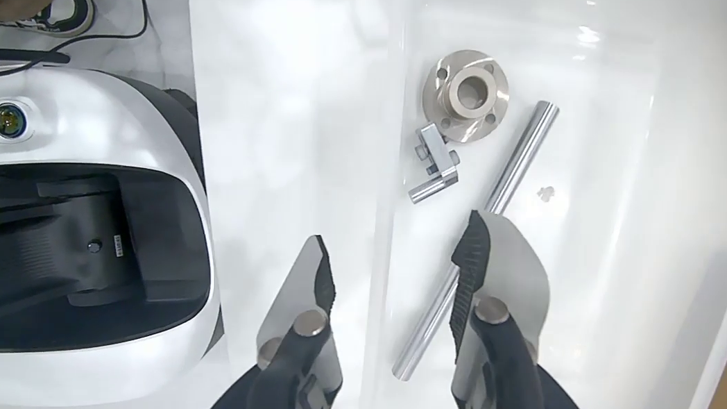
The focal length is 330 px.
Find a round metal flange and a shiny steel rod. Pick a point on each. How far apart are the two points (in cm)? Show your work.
Round metal flange: at (465, 96), depth ≈ 21.0 cm
Shiny steel rod: at (545, 114), depth ≈ 22.4 cm
Difference in the image plane ≈ 5.8 cm
Depth difference = 22.4 - 21.0 = 1.4 cm
Straight-line distance = √(difference in the image plane² + depth difference²) = √(5.8² + 1.4²) = 6.0 cm
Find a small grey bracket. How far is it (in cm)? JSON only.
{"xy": [431, 150], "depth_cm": 21.5}
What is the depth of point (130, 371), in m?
0.565
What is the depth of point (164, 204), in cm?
54.6
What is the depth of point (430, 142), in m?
0.214
